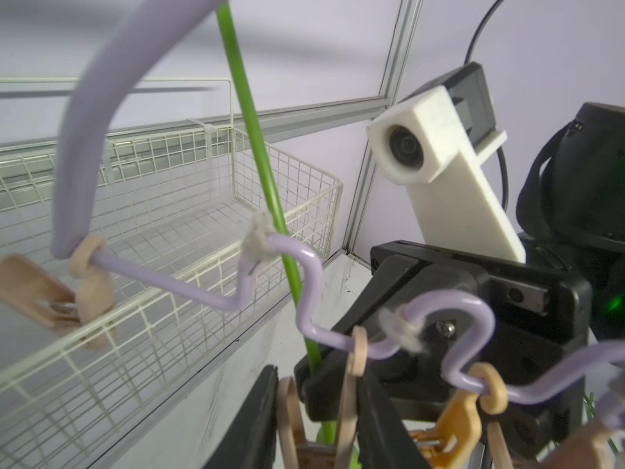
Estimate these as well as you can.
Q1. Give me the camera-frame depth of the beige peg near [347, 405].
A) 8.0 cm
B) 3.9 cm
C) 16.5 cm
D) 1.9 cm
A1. A) 8.0 cm

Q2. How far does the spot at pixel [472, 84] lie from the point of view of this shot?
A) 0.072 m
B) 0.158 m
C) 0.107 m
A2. C) 0.107 m

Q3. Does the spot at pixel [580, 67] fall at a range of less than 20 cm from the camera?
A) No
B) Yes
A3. A) No

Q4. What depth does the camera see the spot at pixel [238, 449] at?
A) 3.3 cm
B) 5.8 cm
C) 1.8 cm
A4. B) 5.8 cm

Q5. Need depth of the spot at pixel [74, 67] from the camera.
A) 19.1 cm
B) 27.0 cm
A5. A) 19.1 cm

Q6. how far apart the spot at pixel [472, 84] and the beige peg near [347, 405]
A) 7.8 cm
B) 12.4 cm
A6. B) 12.4 cm

